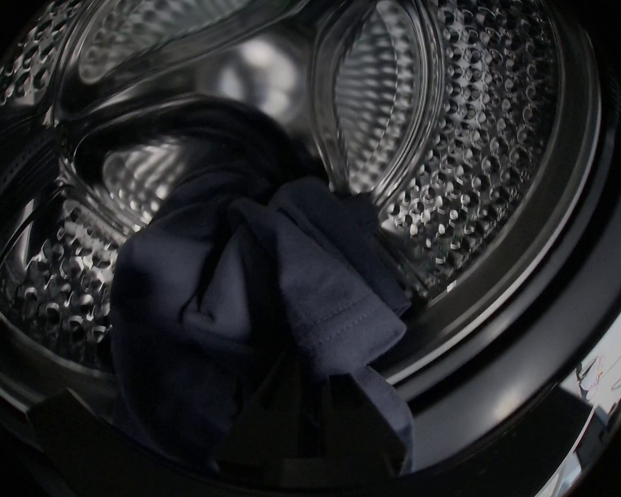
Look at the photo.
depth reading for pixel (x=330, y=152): 19.4 cm
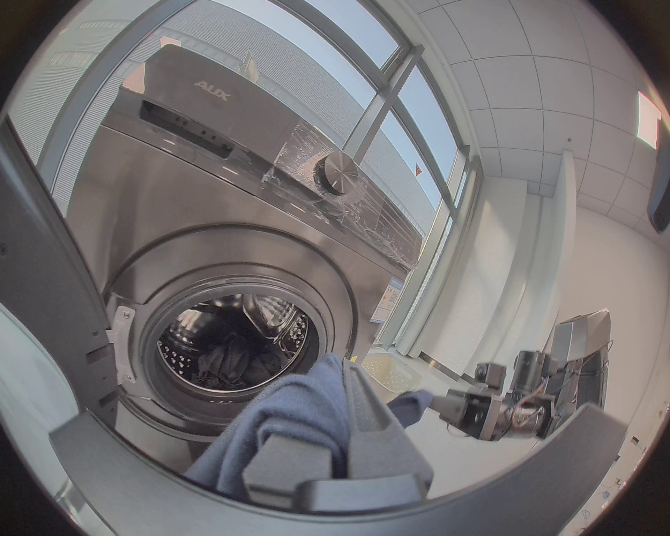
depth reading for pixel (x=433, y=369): 192.0 cm
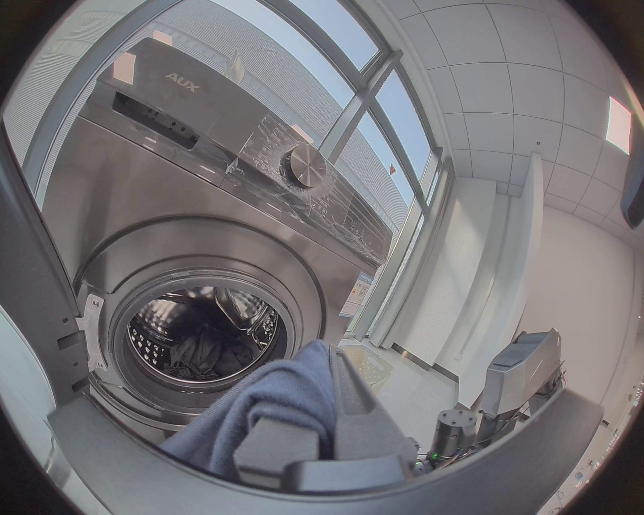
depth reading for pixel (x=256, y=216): 20.7 cm
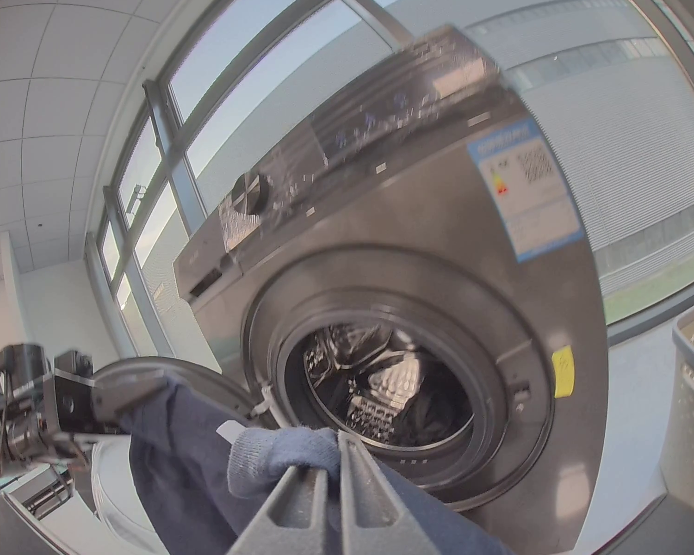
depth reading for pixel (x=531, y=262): 18.2 cm
